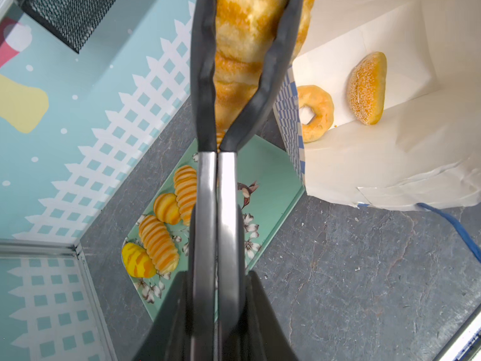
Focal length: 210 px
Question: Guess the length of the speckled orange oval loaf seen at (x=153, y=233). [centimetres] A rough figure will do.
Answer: 14

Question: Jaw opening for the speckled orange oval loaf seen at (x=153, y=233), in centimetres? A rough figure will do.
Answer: 6

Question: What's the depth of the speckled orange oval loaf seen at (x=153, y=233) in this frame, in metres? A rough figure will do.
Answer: 0.51

